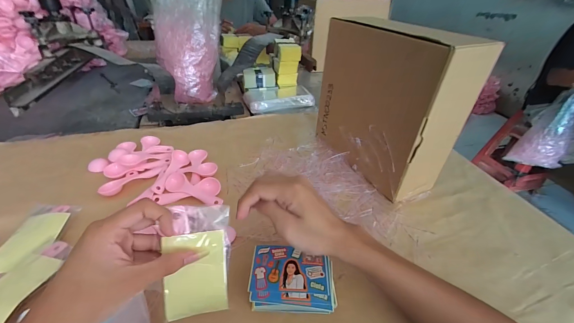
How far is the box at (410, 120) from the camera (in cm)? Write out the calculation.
Edge pixels: (325, 48), (503, 48)
True size ≈ 32.7 cm
Apparent size = 503 − 325 = 178 px
Focal length ≈ 250 px
Distance from the camera = focal length × true size / apparent size = 250 × 32.7 / 178 = 45.9 cm
